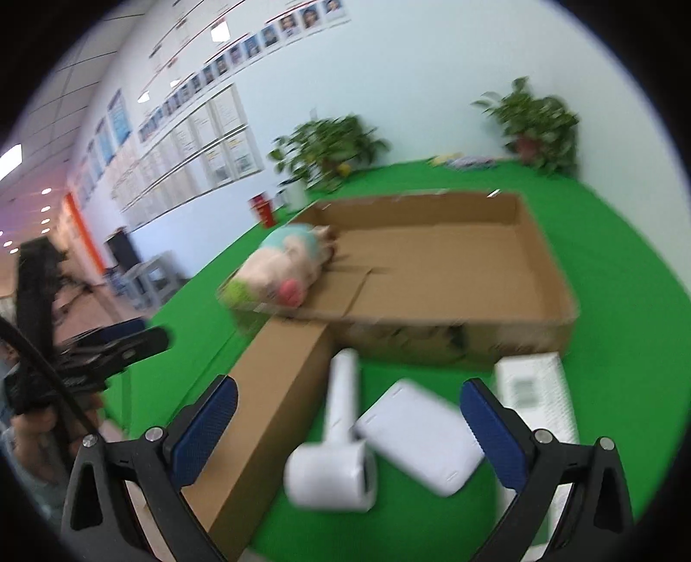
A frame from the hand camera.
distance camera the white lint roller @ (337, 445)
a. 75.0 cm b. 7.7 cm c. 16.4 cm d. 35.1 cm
c. 16.4 cm

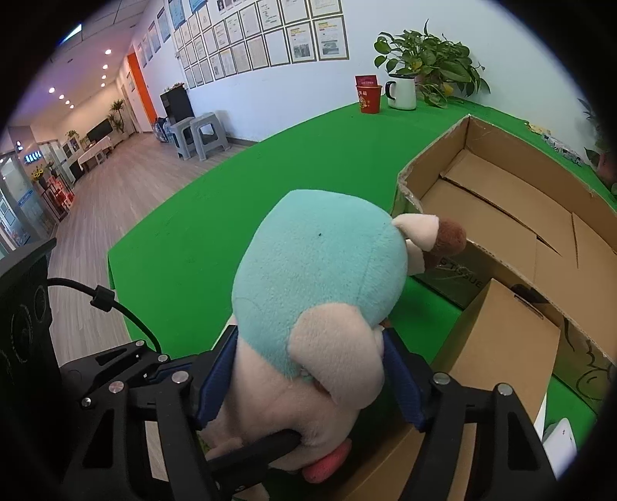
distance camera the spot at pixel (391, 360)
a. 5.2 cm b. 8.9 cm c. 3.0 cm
b. 8.9 cm

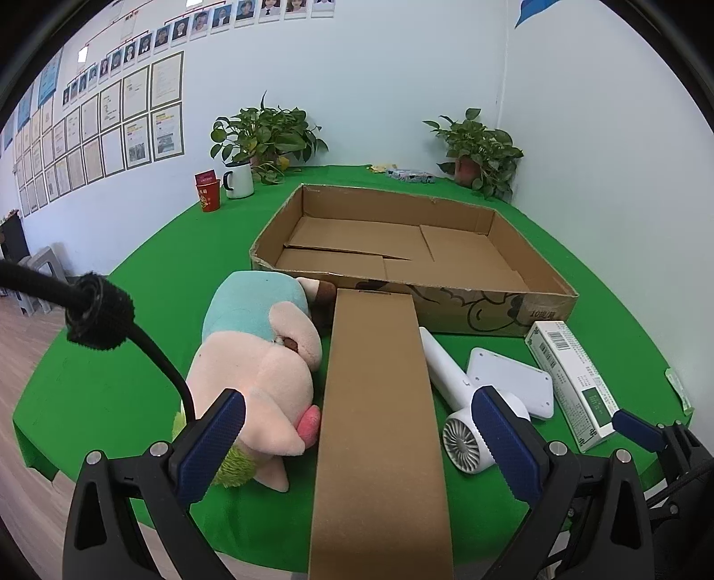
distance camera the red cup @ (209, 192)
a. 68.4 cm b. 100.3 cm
a. 68.4 cm

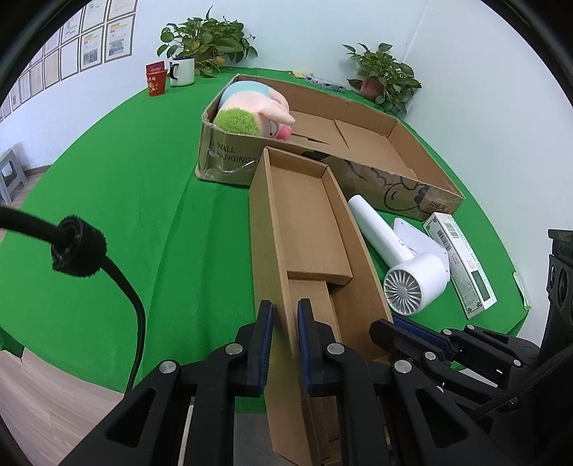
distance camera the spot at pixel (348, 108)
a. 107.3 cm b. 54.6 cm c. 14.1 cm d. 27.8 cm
b. 54.6 cm

